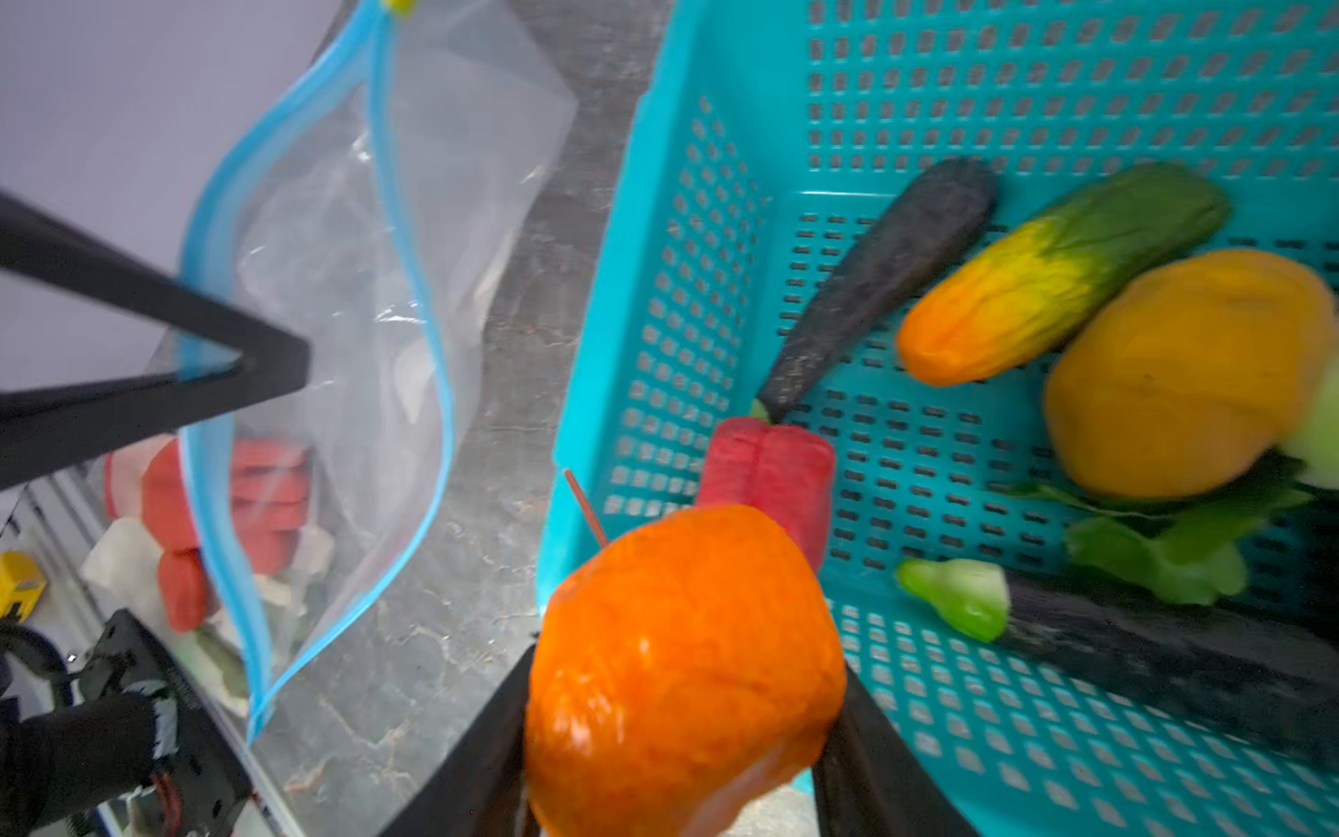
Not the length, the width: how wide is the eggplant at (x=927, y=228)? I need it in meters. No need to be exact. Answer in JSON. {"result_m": 0.03}
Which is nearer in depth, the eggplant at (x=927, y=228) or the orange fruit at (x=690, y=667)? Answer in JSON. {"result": "orange fruit"}
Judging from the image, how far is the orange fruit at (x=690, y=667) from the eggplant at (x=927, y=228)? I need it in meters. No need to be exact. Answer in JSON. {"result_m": 0.21}
